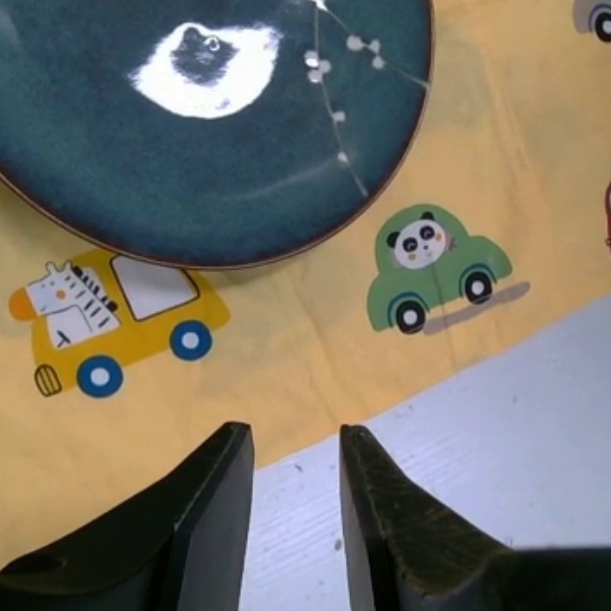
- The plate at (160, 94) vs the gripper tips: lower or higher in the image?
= higher
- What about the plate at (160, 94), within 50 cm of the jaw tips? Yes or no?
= yes
